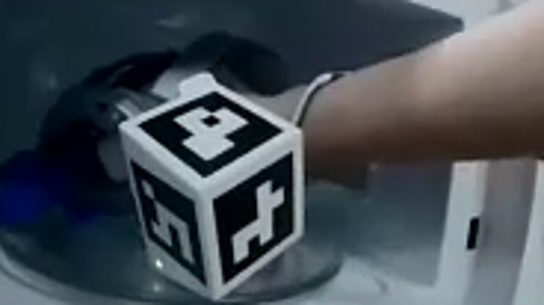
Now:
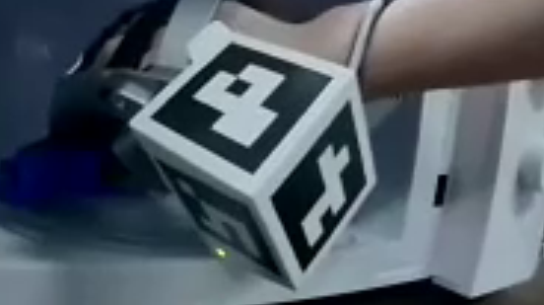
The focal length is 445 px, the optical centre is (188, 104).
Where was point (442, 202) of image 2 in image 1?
[474, 246]
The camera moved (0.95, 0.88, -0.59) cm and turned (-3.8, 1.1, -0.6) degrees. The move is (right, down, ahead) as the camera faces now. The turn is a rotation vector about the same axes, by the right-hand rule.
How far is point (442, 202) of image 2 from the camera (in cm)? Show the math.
In image 1: (474, 246)
Lens distortion: too large to triangulate
Depth by eye ≈ 28.8 cm
